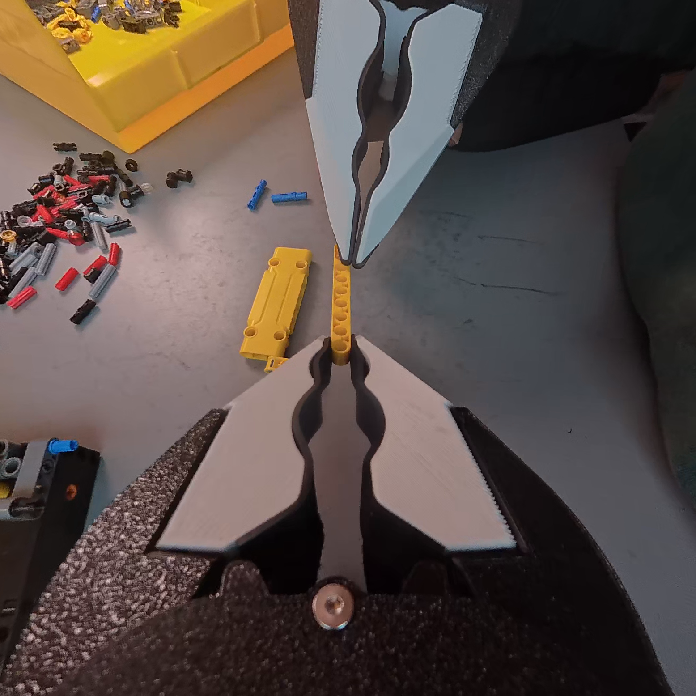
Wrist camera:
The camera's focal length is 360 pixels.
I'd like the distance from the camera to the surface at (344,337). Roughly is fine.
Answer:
I'd estimate 5 inches.
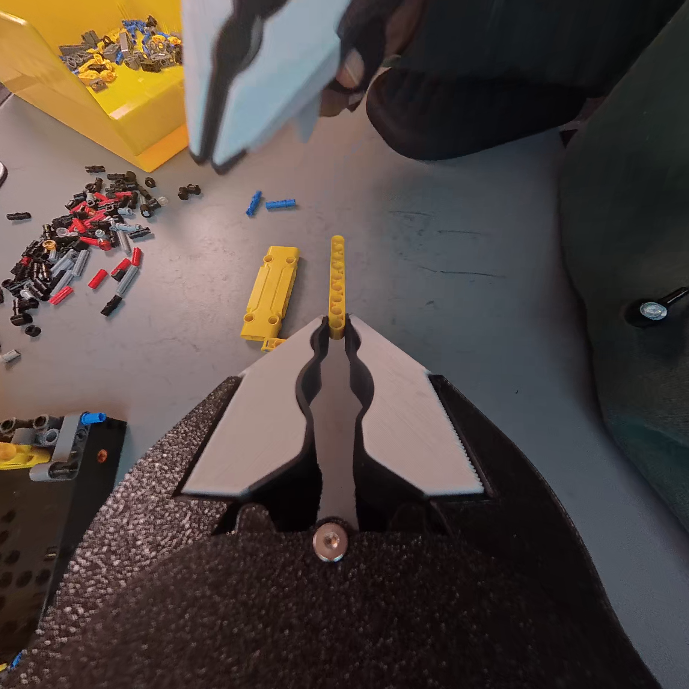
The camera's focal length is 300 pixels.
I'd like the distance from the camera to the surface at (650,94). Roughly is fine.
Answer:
I'd estimate 6 inches.
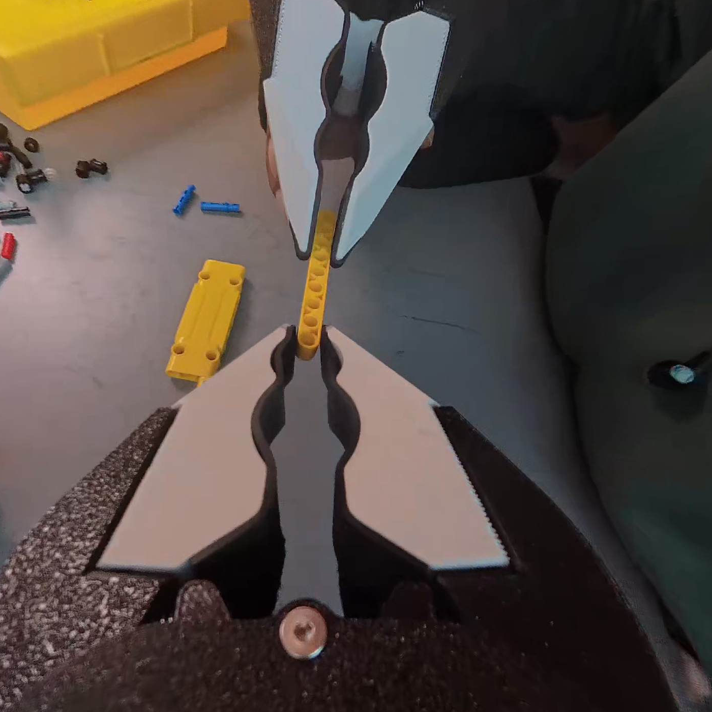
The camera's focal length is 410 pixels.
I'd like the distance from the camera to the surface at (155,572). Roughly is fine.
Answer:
I'd estimate 2 inches.
